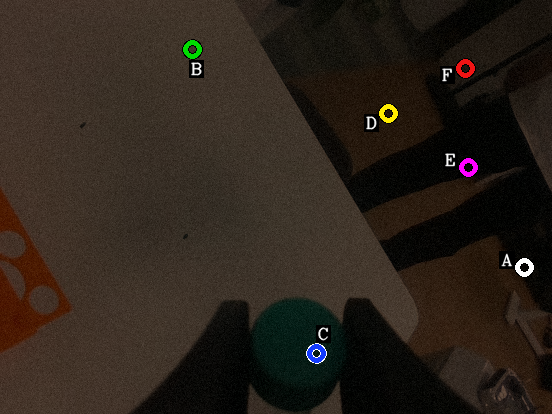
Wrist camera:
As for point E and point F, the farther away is point F.
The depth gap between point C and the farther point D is 2.79 metres.
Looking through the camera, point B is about 0.59 metres away.
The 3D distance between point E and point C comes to 1.45 metres.
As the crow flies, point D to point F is 1.55 metres.
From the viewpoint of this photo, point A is 3.06 metres away.
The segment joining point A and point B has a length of 2.94 metres.
